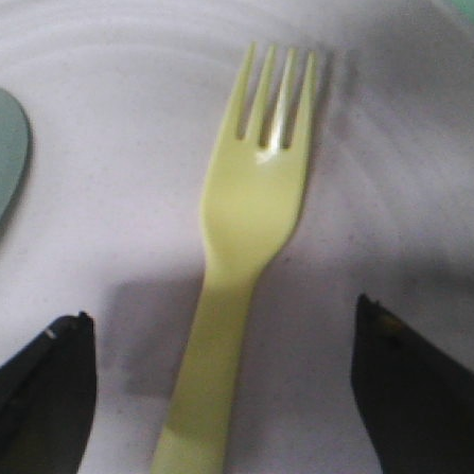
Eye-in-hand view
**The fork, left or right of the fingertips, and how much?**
0.7 centimetres to the right.

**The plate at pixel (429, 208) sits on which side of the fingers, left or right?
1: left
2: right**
2

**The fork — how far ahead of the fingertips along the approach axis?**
2.8 centimetres.

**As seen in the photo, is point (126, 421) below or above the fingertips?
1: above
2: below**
2

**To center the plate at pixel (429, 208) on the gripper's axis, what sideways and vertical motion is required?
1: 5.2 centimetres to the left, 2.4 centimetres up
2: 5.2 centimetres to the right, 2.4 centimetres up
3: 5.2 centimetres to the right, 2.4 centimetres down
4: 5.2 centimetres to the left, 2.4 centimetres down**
2

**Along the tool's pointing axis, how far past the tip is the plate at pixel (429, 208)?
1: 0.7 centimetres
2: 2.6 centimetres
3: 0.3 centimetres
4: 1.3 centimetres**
2

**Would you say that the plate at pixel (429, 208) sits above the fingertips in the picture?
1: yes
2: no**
1

